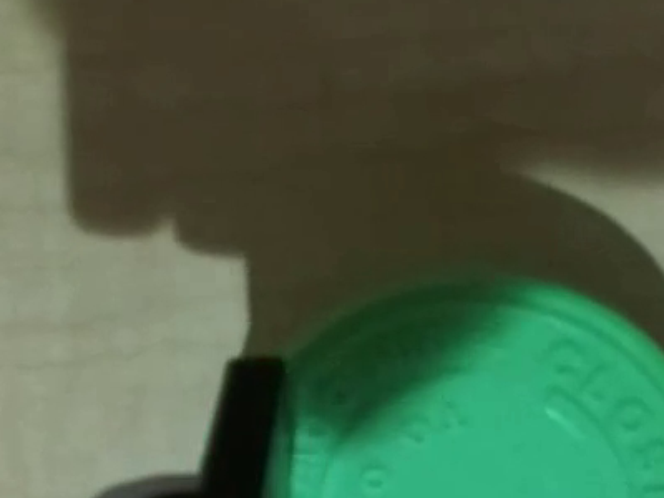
Question: distance from camera to the spot at x=42, y=125? Measure in centimeters.
Answer: Somewhere near 18.1 centimeters.

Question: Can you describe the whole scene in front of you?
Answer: A round green lid with raised lettering sits at the lower right, over a pale, light-coloured surface. A dark shadow covers much of the upper part of the view. A black piece, probably part of my gripper, reaches in from the bottom edge next to the lid.

Question: How far off is the lid seen at x=512, y=483 from whoever took this picture? Measure in centimeters.
Answer: 16.5 centimeters or so.

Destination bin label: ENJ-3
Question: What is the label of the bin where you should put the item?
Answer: The destination bin is labelled ENJ-3.

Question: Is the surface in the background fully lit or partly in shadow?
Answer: Partly in shadow

Question: The spot at x=219, y=201 is how far from the camera? Measure in centimeters.
Answer: I'd say 18.2 centimeters.

Question: What's the depth of the spot at x=362, y=271 in this frame? Measure in centimeters.
Answer: Roughly 18.2 centimeters.

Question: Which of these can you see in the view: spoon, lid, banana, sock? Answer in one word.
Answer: Lid

